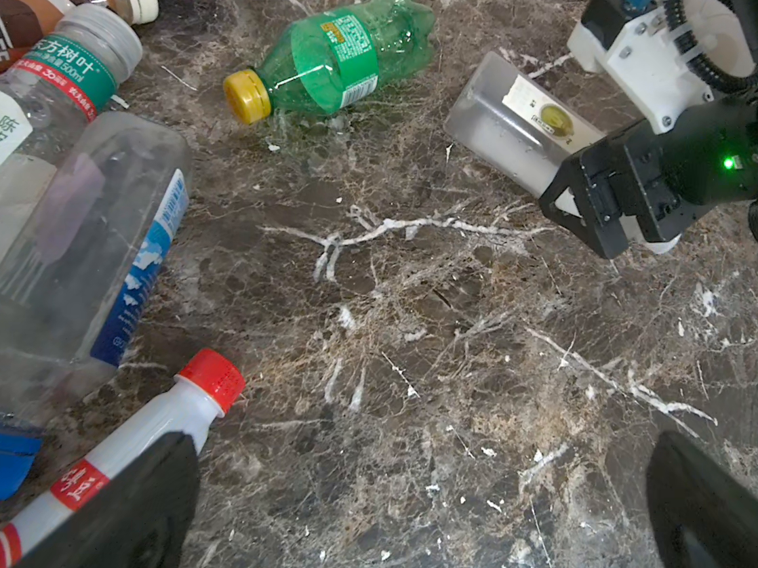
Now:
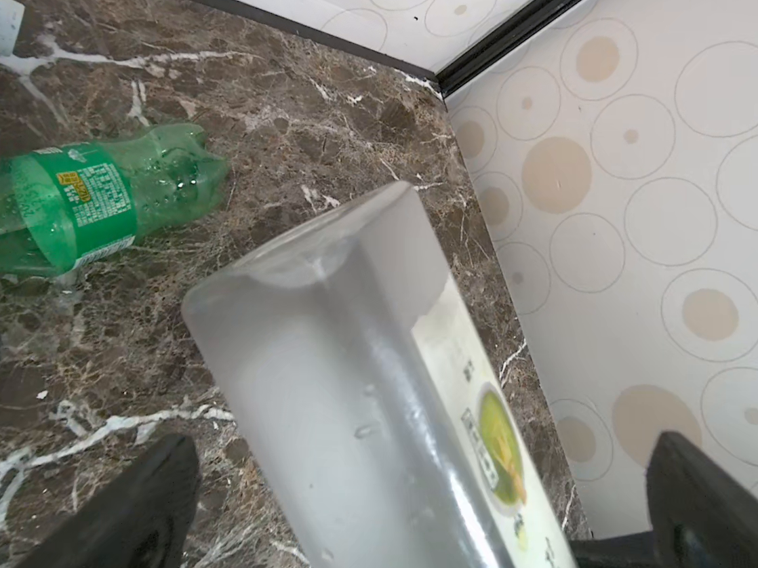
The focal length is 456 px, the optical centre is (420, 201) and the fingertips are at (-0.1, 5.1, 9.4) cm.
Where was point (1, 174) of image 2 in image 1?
[288, 35]
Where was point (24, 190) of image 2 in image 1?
[303, 40]
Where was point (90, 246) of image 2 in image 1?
[350, 81]
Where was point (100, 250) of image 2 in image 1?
[356, 86]
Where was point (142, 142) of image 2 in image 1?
[372, 4]
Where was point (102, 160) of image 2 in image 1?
[346, 13]
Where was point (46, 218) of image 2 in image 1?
[319, 58]
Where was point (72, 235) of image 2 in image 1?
[337, 69]
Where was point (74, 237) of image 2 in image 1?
[338, 71]
